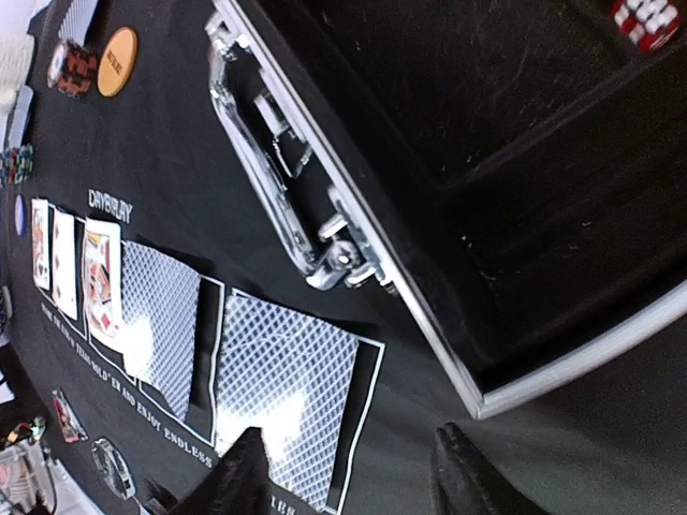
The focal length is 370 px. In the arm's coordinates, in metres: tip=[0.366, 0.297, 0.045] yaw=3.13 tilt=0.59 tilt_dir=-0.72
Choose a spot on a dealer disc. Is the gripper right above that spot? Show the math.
Dealer disc: at (118, 61)
Going straight down, the gripper lands at: (394, 394)
Gap right in the image ≈ -0.180 m
Gap up in the image ≈ 0.178 m
Image right, in the arm's axes = (cos(yaw), sin(yaw)) = (cos(3.13), sin(3.13)) = (-1.000, 0.012)
Image up, in the arm's axes = (-sin(yaw), cos(yaw)) = (-0.012, -1.000)
Move = gap right × image right + gap up × image up = -0.180 × (-1.000, 0.012) + 0.178 × (-0.012, -1.000) = (0.178, -0.180) m
Goal = tip + move = (0.366, 0.297) + (0.178, -0.180) = (0.544, 0.117) m
Length of the move = √(0.178² + (-0.180)²) = 0.253 m
Lined up (within 0.02 m)? 0.253 ≥ 0.02, so no
